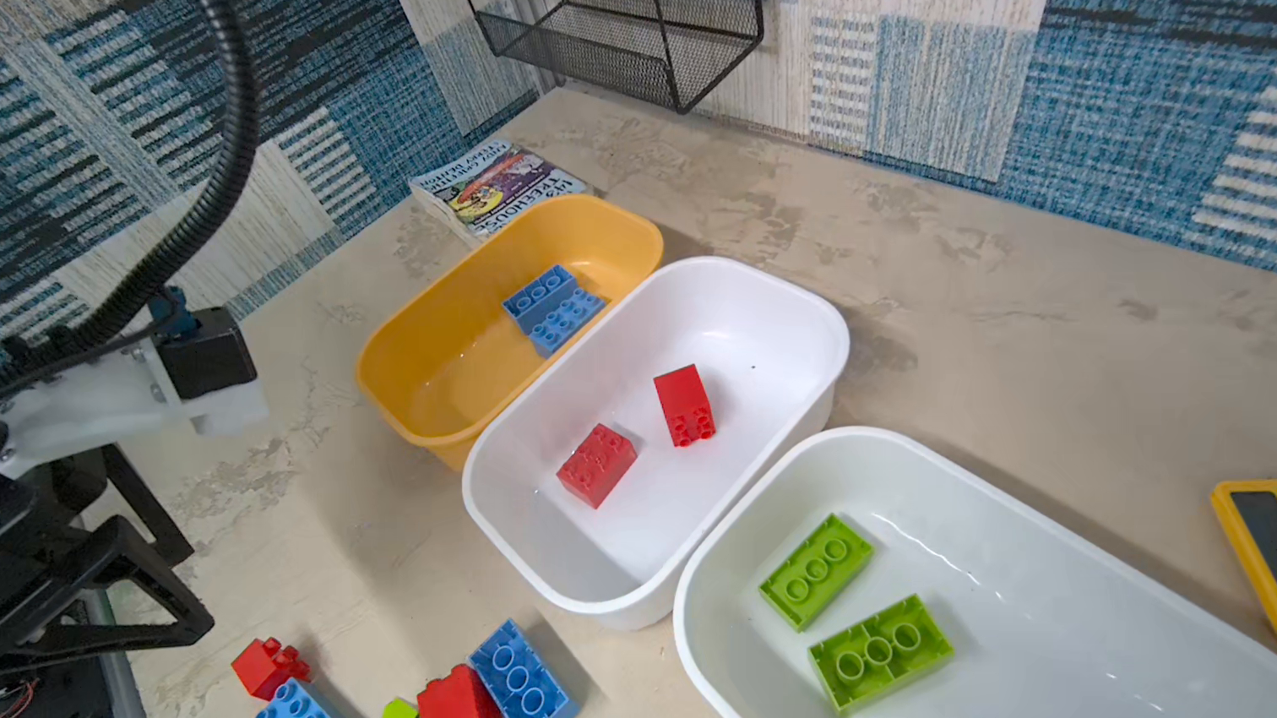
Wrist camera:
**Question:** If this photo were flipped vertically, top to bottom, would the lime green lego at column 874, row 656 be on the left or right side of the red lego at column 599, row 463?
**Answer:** Right

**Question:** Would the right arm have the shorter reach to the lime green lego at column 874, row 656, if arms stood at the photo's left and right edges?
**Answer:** Yes

